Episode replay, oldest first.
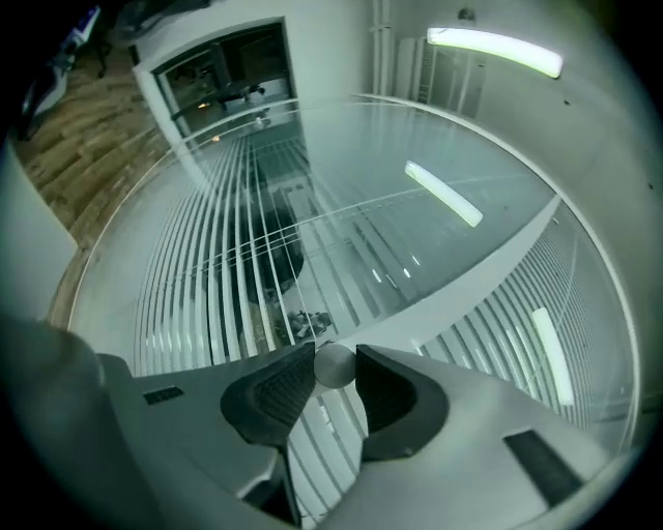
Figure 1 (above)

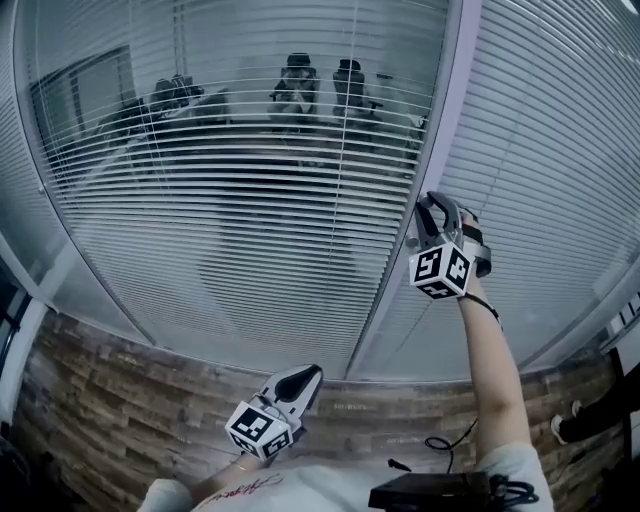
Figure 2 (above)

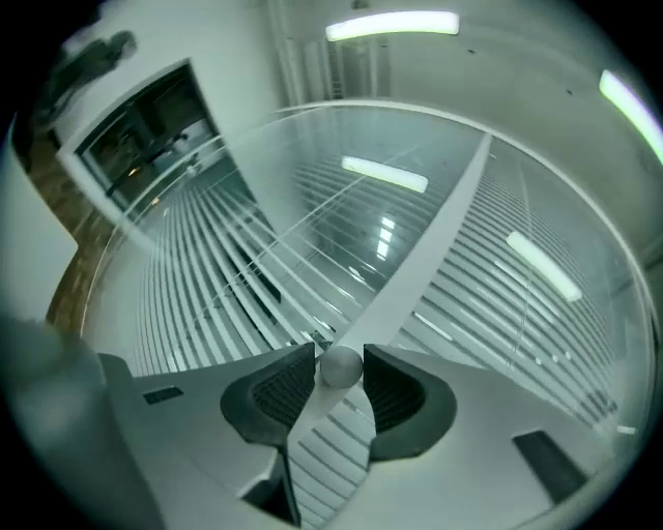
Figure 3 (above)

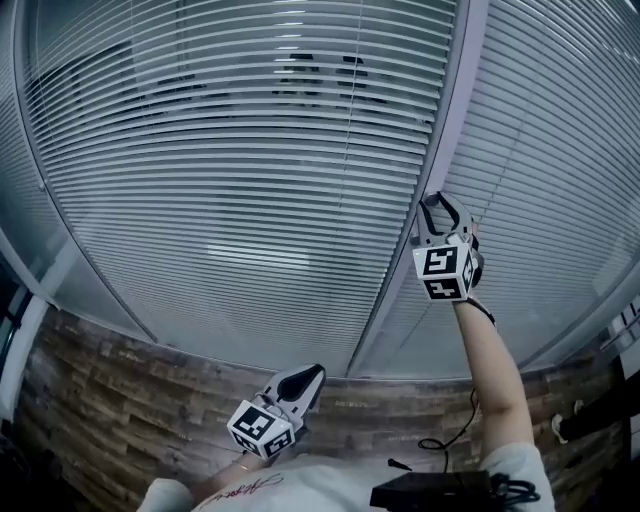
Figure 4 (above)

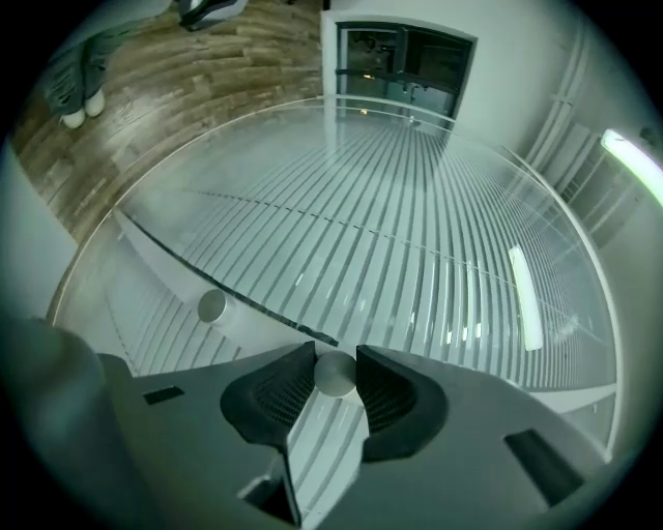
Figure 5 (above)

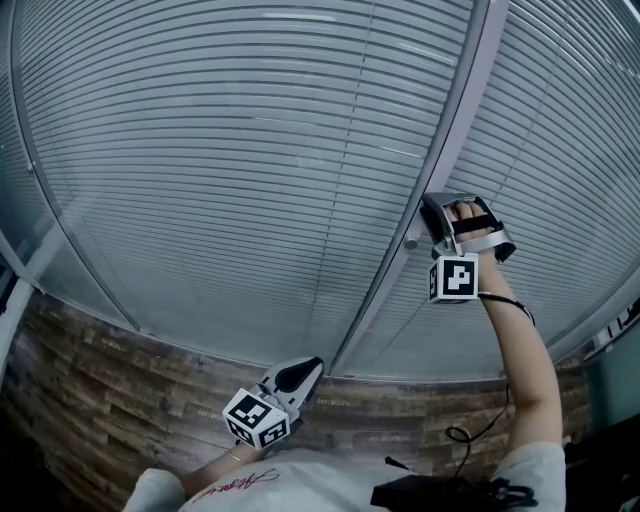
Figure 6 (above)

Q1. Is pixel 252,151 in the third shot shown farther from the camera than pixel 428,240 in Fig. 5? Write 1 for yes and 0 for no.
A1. 1

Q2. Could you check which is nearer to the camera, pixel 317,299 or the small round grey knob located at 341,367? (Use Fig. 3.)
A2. The small round grey knob located at 341,367

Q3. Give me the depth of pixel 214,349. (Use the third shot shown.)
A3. 154 millimeters

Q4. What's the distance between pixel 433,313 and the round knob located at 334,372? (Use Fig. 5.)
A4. 132 millimeters

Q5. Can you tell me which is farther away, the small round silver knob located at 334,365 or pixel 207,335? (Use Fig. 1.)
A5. Pixel 207,335

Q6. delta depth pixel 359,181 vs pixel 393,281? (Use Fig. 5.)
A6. 106 millimeters

